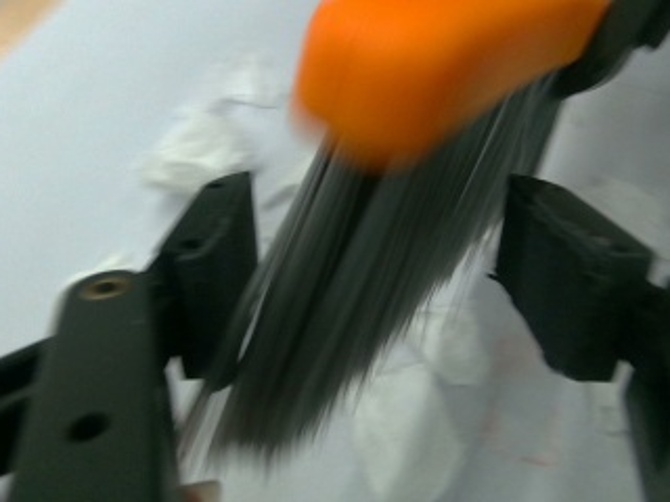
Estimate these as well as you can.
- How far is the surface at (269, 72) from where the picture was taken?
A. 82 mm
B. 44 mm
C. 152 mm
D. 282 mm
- D
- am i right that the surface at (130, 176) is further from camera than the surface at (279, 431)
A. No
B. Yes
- B
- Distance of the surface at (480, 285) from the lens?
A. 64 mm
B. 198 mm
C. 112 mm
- B
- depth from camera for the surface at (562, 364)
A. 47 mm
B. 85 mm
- B
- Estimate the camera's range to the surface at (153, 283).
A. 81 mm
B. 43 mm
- A
